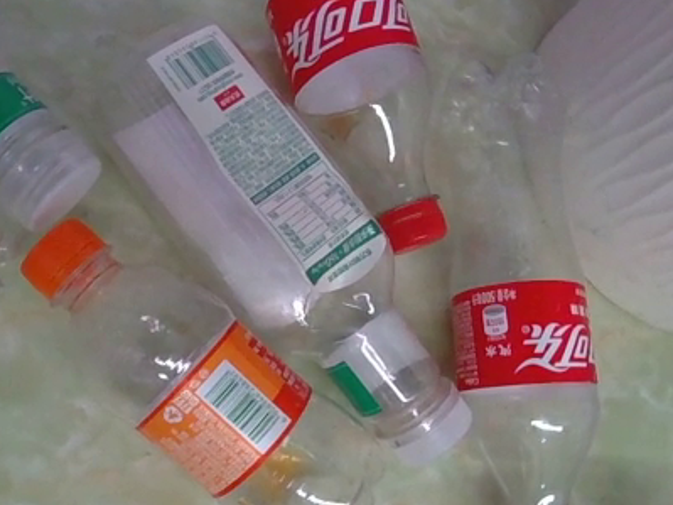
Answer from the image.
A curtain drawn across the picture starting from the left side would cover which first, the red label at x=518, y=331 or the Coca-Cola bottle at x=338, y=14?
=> The Coca-Cola bottle.
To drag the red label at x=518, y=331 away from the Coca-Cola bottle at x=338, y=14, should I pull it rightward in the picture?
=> Yes.
